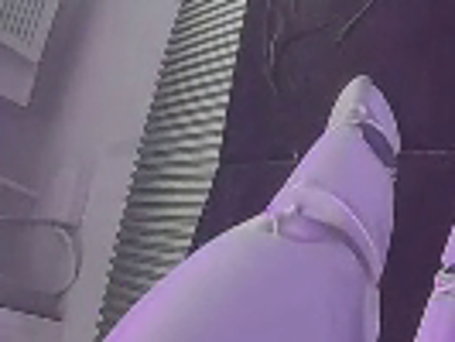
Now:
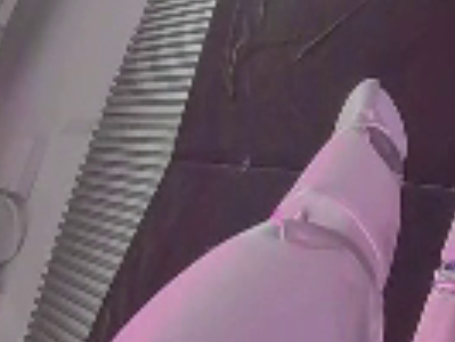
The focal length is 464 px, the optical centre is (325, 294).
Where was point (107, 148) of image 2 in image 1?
[154, 164]
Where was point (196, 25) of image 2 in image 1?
[229, 26]
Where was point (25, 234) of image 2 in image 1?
[81, 260]
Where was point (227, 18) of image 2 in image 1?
[261, 14]
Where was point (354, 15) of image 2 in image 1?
out of view
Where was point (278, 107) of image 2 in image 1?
[325, 94]
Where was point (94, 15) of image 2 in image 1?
[125, 35]
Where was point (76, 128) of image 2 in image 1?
[121, 148]
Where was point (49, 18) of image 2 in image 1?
[81, 46]
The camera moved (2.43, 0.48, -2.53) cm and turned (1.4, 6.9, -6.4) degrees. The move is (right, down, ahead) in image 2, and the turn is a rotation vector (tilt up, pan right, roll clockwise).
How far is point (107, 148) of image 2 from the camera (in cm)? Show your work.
Match in image 1: (154, 164)
Lens distortion: too large to triangulate
Depth by eye ≈ 135.8 cm
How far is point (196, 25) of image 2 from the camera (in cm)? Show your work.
Match in image 1: (229, 26)
Lens distortion: too large to triangulate
Depth by eye ≈ 127.9 cm
